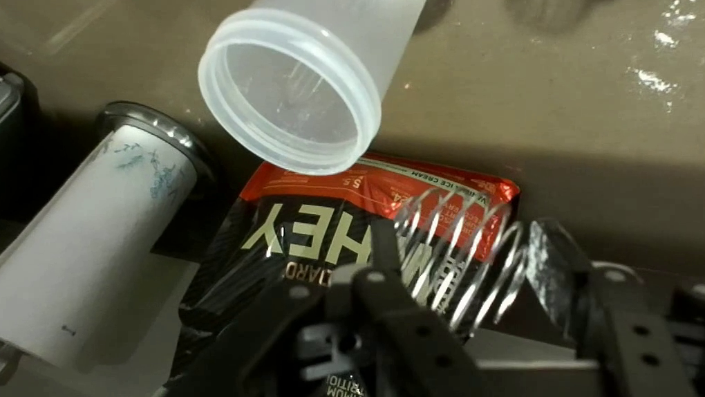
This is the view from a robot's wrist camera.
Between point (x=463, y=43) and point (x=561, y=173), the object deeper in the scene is point (x=561, y=173).
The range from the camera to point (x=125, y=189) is 64 centimeters.
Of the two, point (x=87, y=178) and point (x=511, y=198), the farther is point (x=87, y=178).
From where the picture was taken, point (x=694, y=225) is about 46 centimeters away.
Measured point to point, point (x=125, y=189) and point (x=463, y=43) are 45 centimeters apart.
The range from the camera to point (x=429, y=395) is 8 centimeters.
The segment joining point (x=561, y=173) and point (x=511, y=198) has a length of 6 centimeters.
